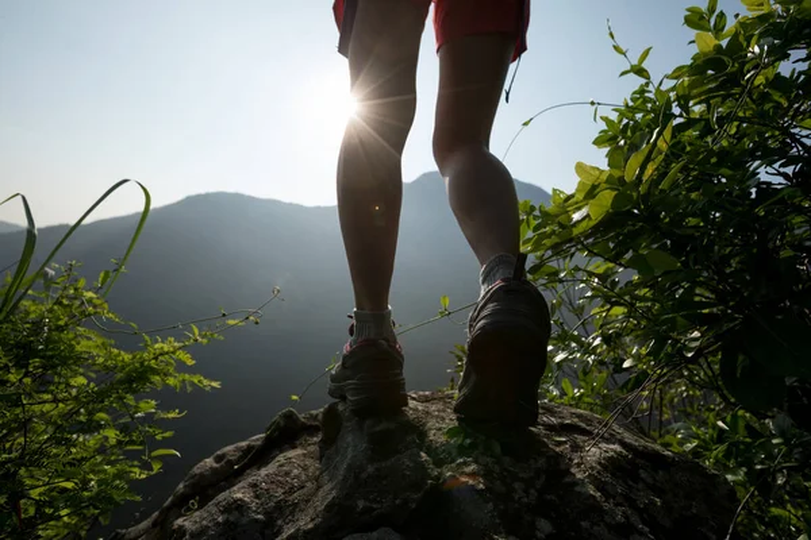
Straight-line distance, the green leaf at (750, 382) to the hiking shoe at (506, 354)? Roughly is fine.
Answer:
approx. 10 inches
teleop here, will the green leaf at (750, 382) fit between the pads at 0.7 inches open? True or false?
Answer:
false
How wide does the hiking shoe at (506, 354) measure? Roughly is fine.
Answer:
approx. 4 inches
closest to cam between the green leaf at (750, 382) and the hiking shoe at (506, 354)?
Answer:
the green leaf
